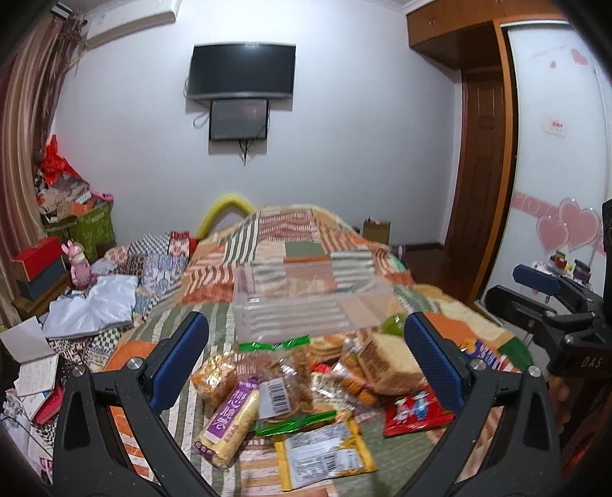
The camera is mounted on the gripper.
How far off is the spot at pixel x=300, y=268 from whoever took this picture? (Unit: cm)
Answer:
Estimated at 55.2 centimeters.
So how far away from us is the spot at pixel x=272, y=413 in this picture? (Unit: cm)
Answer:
Roughly 17.1 centimeters.
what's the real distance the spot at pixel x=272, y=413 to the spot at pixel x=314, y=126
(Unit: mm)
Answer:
Approximately 1728 millimeters.
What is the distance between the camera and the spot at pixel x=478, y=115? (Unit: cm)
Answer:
Approximately 150.8 centimeters.
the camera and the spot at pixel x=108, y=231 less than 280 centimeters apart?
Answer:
Yes
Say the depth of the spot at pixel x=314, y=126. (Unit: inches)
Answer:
It's roughly 61.4 inches from the lens.
